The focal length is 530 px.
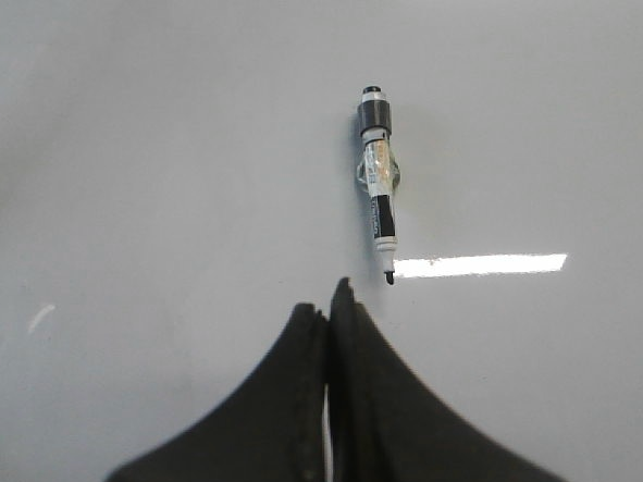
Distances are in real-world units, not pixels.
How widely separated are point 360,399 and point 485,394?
29.8 centimetres

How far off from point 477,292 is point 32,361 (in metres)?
0.308

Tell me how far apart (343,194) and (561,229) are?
15.2 centimetres

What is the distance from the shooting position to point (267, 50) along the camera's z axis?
1.307 ft

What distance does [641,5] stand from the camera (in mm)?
385

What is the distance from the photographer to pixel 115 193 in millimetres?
390

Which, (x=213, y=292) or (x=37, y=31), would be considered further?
(x=37, y=31)

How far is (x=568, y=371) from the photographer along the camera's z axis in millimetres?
350

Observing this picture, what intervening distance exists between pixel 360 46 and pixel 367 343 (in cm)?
33.7

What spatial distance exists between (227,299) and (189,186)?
3.41 inches

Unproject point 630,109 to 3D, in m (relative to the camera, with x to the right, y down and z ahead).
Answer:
(0.219, -0.093, 0.374)

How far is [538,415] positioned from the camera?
1.143 ft

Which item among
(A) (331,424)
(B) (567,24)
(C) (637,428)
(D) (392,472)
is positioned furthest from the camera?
(B) (567,24)

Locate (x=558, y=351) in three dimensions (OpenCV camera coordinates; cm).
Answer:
(15.6, 7.3, 35.2)

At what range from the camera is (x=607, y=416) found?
346mm

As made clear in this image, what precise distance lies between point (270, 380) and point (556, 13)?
1.314 feet

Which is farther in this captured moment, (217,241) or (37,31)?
(37,31)

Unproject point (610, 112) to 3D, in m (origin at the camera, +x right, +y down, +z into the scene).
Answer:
(0.205, -0.091, 0.374)

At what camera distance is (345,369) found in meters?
0.098

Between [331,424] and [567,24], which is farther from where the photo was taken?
[567,24]

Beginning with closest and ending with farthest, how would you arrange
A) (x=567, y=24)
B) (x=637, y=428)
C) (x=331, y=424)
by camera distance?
(x=331, y=424)
(x=637, y=428)
(x=567, y=24)

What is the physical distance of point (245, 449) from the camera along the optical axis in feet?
0.208

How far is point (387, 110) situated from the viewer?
1.170 ft
